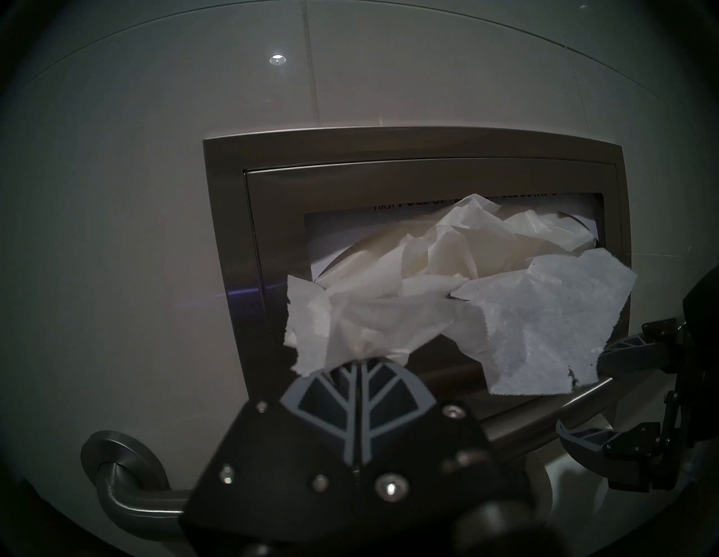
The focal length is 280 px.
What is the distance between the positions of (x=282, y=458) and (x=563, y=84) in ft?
1.29

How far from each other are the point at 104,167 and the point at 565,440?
0.37 meters

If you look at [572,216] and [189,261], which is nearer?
[189,261]

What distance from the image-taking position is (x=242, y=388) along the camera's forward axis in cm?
19.8

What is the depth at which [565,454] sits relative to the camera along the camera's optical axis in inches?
9.62

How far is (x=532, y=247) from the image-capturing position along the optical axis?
223 mm

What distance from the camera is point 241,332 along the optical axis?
0.19 meters

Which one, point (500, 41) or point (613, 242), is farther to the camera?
point (613, 242)

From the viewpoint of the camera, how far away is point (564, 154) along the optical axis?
23.7 centimetres

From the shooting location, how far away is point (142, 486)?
0.17m

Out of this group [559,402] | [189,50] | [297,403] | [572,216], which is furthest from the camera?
[572,216]

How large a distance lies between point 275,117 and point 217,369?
188 mm

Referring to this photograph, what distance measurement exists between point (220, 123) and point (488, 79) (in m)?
0.23

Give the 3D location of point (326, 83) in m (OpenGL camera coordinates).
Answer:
(-0.024, 0.147, -0.189)

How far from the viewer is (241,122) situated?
0.18 meters

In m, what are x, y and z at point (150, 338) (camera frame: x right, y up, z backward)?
(-0.151, -0.042, -0.180)

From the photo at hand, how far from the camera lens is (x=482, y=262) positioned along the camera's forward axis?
0.22 metres

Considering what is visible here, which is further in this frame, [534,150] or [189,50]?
[534,150]

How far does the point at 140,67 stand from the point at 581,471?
552 millimetres

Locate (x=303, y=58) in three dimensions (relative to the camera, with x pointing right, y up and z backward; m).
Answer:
(-0.041, 0.166, -0.183)

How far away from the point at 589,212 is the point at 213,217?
0.36 meters

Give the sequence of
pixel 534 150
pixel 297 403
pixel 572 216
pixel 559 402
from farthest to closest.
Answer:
pixel 572 216, pixel 534 150, pixel 559 402, pixel 297 403

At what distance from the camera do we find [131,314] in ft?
0.57
